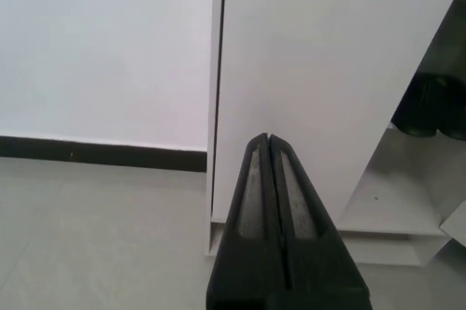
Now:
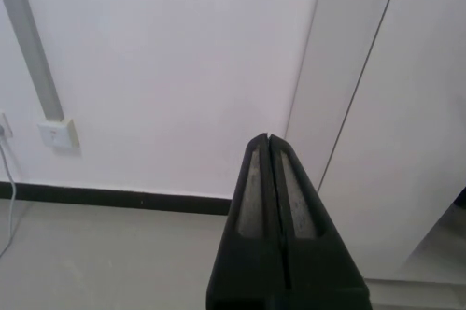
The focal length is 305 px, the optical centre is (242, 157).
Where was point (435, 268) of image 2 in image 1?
[389, 217]
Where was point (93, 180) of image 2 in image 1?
[10, 127]
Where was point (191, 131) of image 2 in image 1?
[107, 62]
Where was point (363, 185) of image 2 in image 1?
[265, 86]
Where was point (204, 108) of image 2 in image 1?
[115, 32]
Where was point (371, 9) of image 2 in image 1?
out of view
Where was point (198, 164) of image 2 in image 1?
[123, 105]
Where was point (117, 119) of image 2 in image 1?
[19, 47]
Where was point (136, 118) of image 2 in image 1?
[41, 45]
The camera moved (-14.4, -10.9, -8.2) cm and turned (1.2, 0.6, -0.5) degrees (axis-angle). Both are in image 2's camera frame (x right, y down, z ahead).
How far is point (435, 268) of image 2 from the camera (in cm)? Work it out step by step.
In image 1: (389, 217)
Lens distortion: too large to triangulate
Estimated depth ≈ 61.8 cm
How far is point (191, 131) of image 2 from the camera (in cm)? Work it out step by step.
In image 1: (107, 62)
Lens distortion: small
Without the rotation = (107, 62) rotated by (-1.2, -0.6, 0.5) degrees = (105, 67)
Parallax in x = 105 - 191 = -86 px
Pixels from centre = 105 - 242 = -137 px
Depth = (focal length * move right - pixels from centre * move ahead) / parallax = (305 * (-14.4) - (-137) * (-8.2)) / (-86) = (-4392 - 1123.4) / (-86) = -5515.4 / (-86) = 64.1 cm
